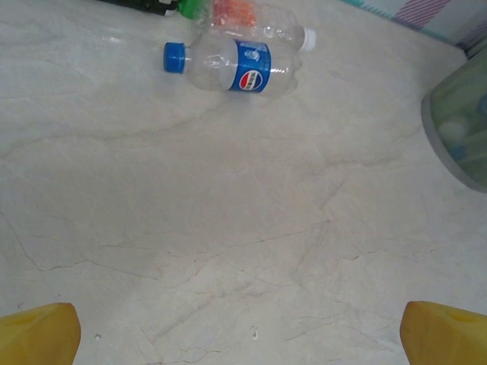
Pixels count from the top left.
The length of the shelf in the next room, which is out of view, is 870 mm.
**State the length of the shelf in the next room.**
The shelf in the next room is 870 mm long.

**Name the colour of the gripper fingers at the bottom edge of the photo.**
Yellow

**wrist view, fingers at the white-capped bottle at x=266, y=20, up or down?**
Up

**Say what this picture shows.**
Some plastic bottles lie on a pale, marble-patterned surface, with yellow gripper fingers visible at the bottom corners.

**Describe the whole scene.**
A pale surface with faint veins and cracks fills most of the view, with clear plastic bottles lying near the top, one of them with a blue cap and a Pepsi label. Part of a translucent, rounded container is at the right edge, and a patterned item is in the top right corner. Two yellow gripper fingers reach in at the bottom corners.

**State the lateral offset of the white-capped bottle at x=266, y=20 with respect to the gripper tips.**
3.8 cm right

